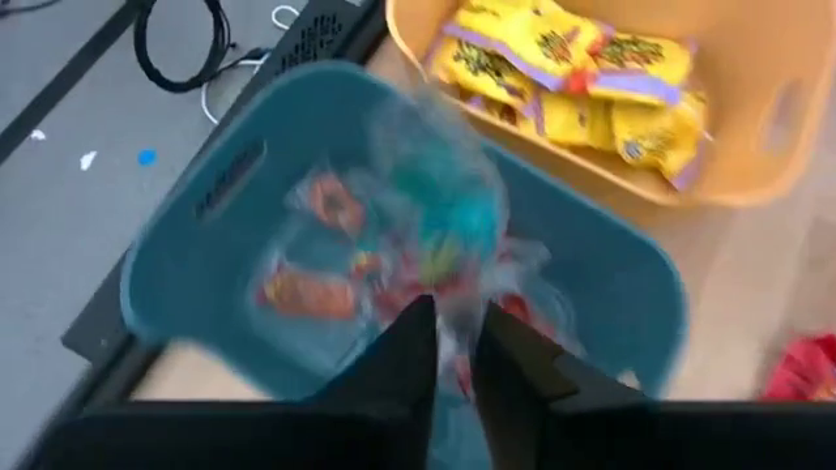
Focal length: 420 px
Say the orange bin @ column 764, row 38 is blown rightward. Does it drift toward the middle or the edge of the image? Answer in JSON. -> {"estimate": "the edge"}
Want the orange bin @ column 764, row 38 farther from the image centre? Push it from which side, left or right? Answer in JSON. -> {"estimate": "left"}
